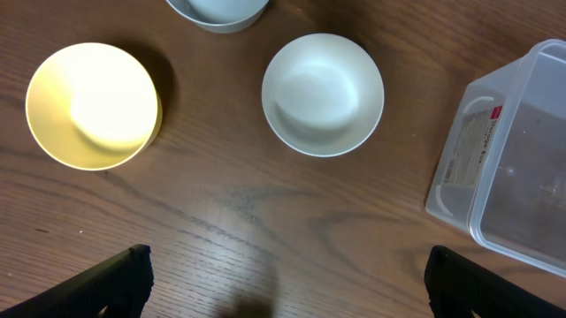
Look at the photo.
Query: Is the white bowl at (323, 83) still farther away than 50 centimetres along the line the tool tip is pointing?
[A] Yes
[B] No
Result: B
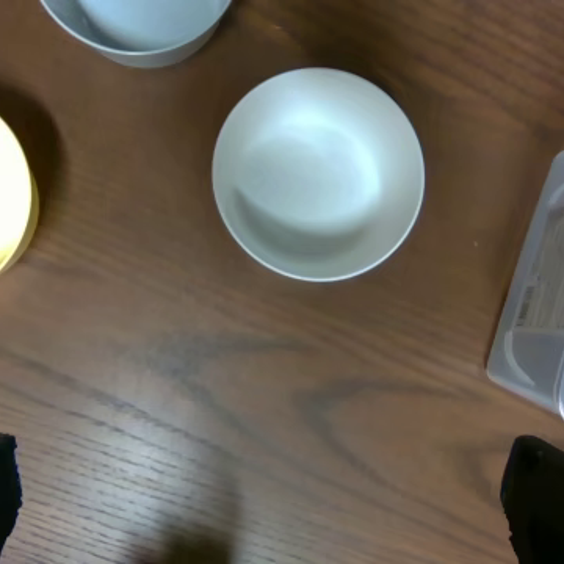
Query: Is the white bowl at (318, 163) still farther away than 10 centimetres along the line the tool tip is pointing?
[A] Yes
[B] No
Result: A
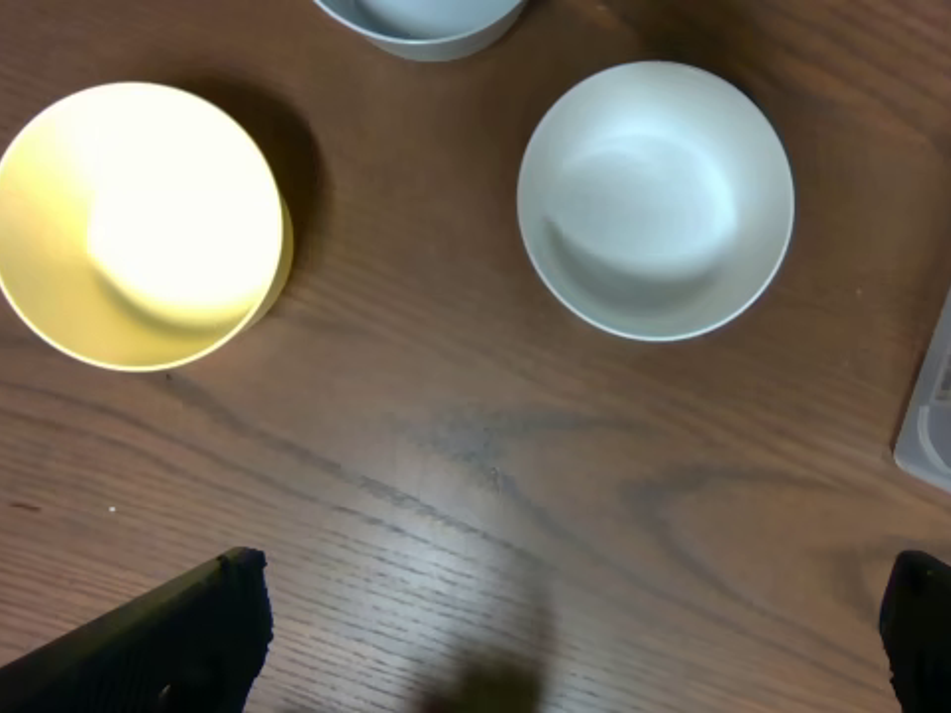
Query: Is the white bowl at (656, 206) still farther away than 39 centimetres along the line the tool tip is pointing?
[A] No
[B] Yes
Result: A
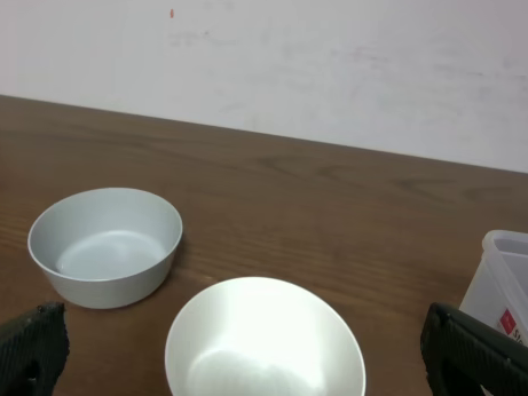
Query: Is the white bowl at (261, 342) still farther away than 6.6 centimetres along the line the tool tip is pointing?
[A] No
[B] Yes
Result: B
